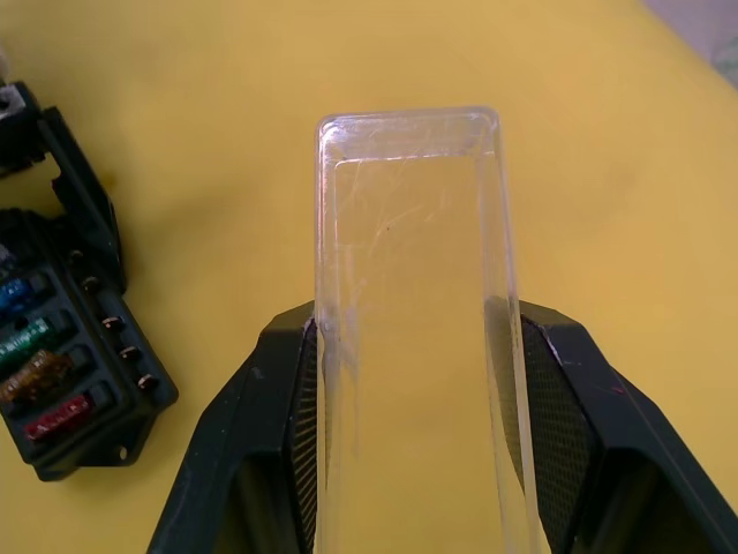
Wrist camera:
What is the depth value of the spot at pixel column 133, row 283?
Depth: 18 cm.

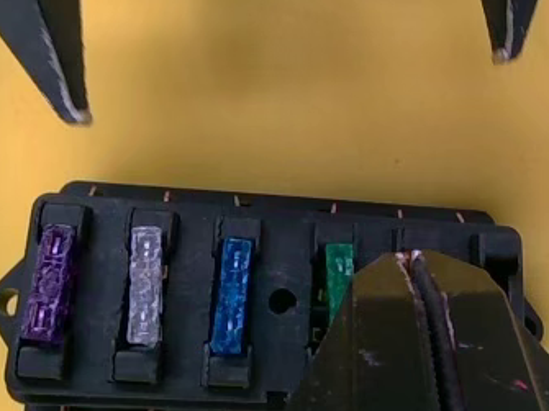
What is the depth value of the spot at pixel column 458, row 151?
Depth: 13 cm.

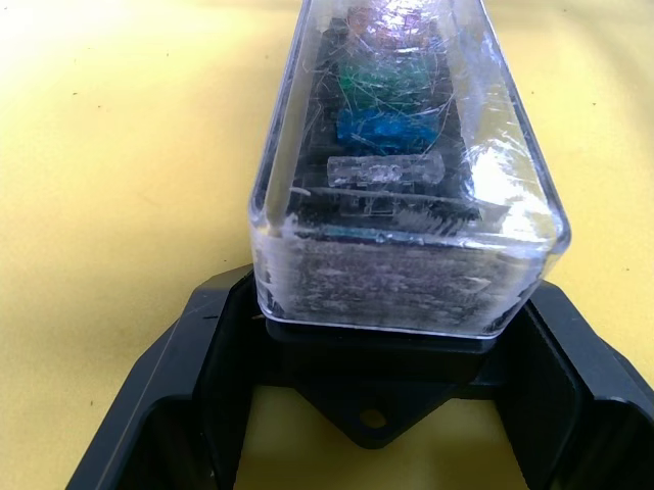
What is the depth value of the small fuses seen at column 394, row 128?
Depth: 7 cm.

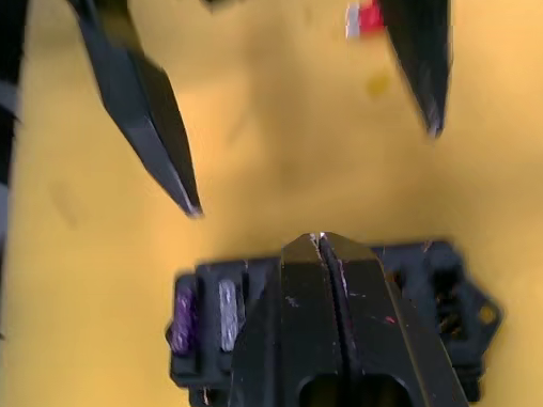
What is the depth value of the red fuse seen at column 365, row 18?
Depth: 18 cm.

